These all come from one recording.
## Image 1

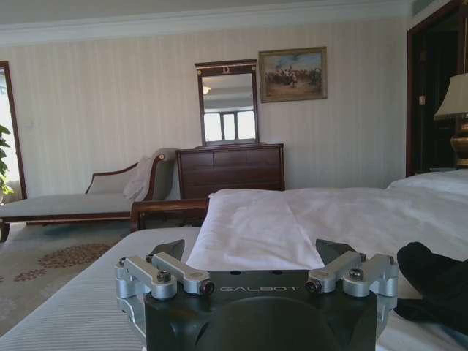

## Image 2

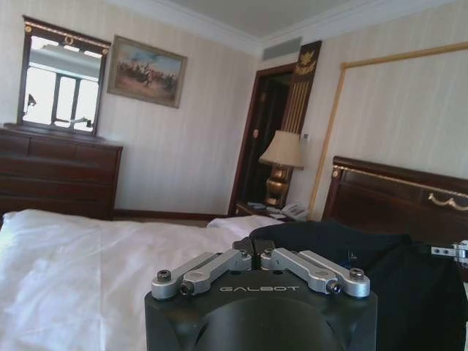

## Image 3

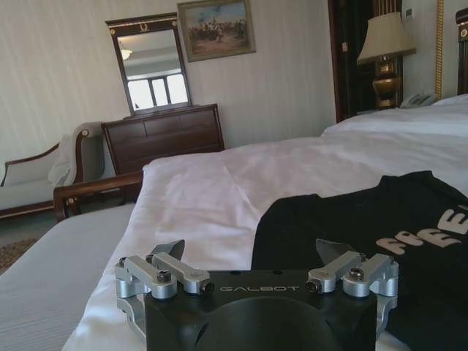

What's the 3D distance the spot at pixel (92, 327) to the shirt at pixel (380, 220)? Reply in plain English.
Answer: Best guess: 1.5 ft.
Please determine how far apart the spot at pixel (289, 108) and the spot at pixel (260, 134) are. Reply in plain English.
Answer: Straight line: 1.6 ft.
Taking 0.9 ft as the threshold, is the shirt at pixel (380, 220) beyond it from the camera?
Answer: Yes.
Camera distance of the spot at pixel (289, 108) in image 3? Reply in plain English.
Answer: The spot at pixel (289, 108) in image 3 sits about 11.6 ft away.
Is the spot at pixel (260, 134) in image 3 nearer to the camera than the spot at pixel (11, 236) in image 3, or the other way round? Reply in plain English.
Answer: The spot at pixel (11, 236) in image 3 is closest.
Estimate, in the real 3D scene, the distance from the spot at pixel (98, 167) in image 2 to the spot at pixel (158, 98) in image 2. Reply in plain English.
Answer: The distance is about 3.5 ft.
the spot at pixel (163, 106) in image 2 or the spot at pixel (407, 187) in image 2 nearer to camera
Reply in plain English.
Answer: That would be the spot at pixel (407, 187) in image 2.
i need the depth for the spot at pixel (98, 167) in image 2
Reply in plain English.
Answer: Somewhere near 8.9 ft.
